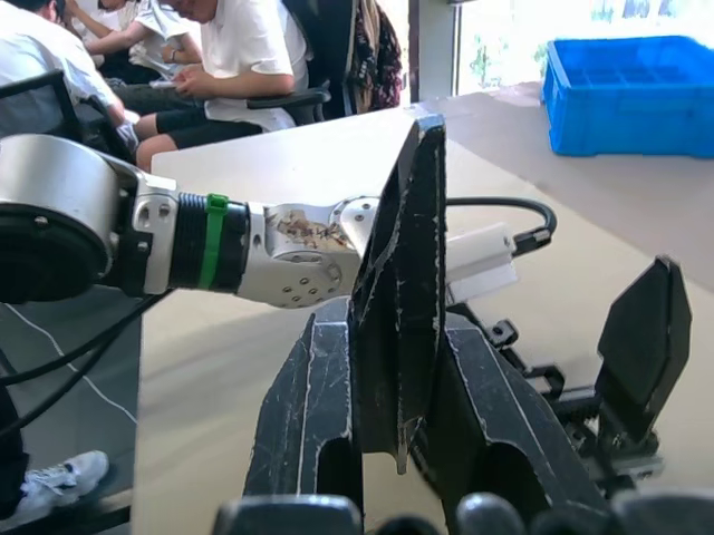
- Pick the nearer of pixel x=22, y=154 and pixel x=466, y=322.
- pixel x=466, y=322
- From where this photo was taken, how far away is pixel x=61, y=118?
- 1212 mm
- Could you estimate how far pixel x=35, y=158 is from the camera?
- 208 mm
- distance from pixel x=466, y=322 to pixel x=22, y=154?
- 232 mm
